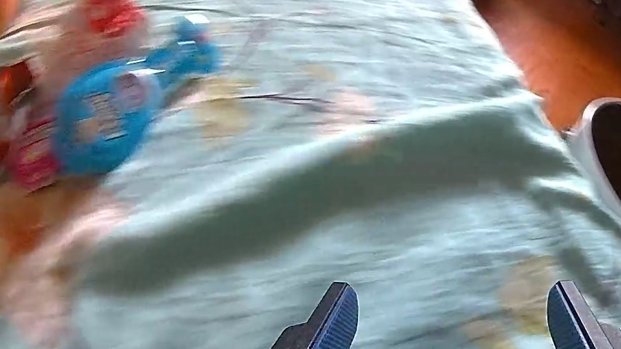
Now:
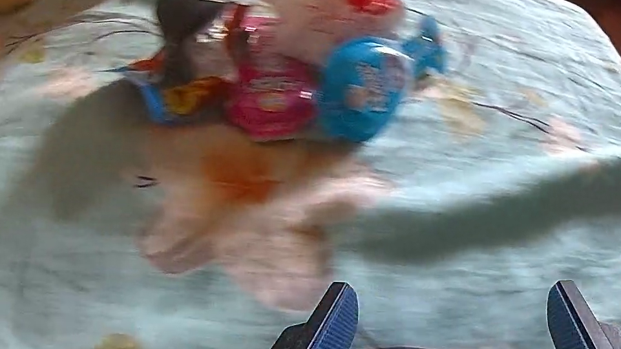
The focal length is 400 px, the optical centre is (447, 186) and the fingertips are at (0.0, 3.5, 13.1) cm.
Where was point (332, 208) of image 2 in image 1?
[73, 247]
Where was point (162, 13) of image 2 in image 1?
out of view
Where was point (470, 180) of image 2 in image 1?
[206, 191]
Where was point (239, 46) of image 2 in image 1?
[19, 103]
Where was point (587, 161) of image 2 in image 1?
[360, 137]
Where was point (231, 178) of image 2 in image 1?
[14, 232]
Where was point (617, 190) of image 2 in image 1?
[408, 165]
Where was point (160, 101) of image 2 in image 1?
out of view
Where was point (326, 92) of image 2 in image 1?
[61, 133]
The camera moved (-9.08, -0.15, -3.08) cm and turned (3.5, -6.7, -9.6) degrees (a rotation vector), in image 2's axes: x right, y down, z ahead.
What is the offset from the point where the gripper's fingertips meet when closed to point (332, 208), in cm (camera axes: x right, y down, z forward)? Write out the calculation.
Same point in image 1: (73, 247)
Lens distortion: too large to triangulate
Depth ≈ 15.1 cm
Right of the camera ≈ -4.5 cm
Down from the camera ≈ 0.8 cm
From the fingertips = (right, down, depth) − fingertips = (-4.5, 0.8, 15.1) − (0.0, 3.5, 13.1) = (-4.5, -2.7, 2.0) cm
Between the fingers? no
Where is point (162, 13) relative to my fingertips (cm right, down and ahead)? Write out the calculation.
Same point in image 1: out of view, so can't triangulate
Depth ≈ 12.7 cm
Right of the camera ≈ -12.3 cm
Down from the camera ≈ -7.4 cm
From the fingertips = (right, down, depth) − fingertips = (-12.3, -7.4, 12.7) − (0.0, 3.5, 13.1) = (-12.3, -10.9, -0.4) cm
Between the fingers? no
